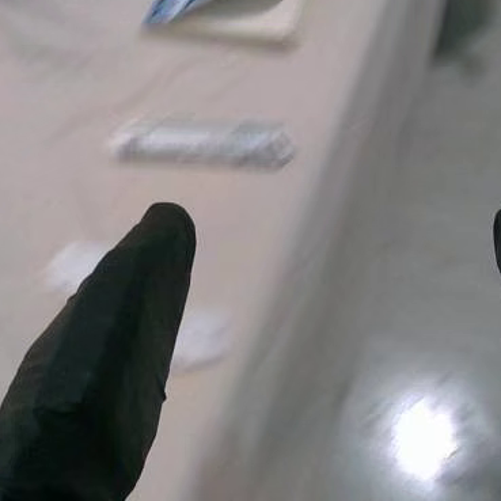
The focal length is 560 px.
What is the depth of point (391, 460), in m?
0.75
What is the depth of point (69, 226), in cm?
46.7
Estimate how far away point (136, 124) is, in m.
0.51
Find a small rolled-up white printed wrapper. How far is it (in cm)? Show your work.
Position in the image: (242, 144)
Opposite edges: (113, 136), (293, 147)
Size in pixels = √((293 − 113)² + (147 − 136)²) = 180 px
True size ≈ 16.5 cm
Depth = focal length × true size / size in pixels = 560 × 16.5 / 180 = 51.3 cm
